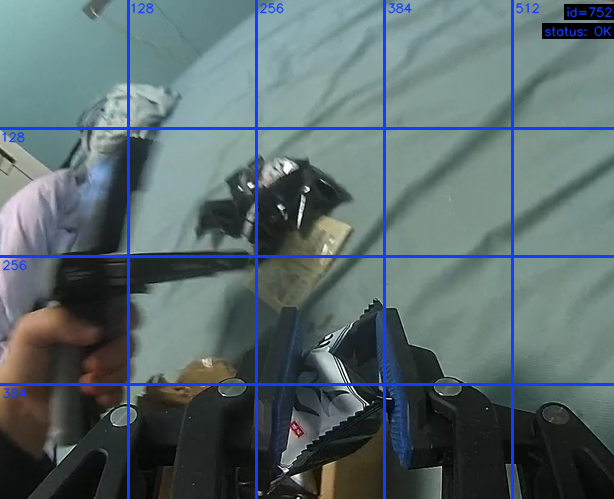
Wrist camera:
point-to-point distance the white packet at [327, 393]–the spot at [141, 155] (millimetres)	207
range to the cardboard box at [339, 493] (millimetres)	165
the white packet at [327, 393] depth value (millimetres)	107
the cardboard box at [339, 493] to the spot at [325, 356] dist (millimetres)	108
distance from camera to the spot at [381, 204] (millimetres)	307
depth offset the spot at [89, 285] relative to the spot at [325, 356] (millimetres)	83
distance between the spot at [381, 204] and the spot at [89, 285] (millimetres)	235
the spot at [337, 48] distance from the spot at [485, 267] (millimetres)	406
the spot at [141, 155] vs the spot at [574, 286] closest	spot at [574, 286]
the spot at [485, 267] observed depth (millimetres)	230
